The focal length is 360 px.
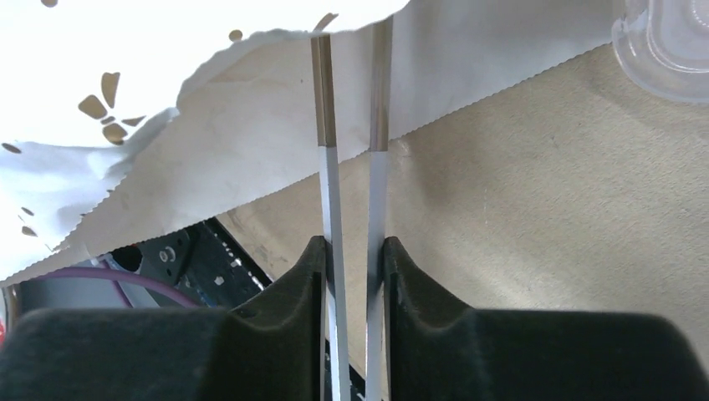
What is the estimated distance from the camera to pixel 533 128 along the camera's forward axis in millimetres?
146

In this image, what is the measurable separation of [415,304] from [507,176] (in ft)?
0.323

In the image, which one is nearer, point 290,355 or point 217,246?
point 290,355

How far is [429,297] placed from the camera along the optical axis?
0.084 m

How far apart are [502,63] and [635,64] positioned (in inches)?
1.74

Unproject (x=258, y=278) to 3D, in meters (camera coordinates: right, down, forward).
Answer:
(-0.075, 0.053, 0.263)

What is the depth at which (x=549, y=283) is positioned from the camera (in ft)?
0.522

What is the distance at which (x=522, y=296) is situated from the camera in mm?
167

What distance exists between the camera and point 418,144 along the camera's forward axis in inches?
6.83

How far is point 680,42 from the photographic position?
11.6 centimetres

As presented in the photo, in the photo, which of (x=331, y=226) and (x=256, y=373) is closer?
(x=256, y=373)

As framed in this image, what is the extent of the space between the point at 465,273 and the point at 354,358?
0.344ft

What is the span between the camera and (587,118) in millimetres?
135

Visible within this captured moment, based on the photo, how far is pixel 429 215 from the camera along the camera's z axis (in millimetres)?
181

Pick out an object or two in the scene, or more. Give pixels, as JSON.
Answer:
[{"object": "clear tray", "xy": [670, 58]}]

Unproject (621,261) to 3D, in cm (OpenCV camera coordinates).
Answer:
(10.4, 2.3, 14.2)

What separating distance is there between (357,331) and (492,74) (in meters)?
0.166

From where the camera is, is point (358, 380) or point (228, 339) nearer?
point (228, 339)
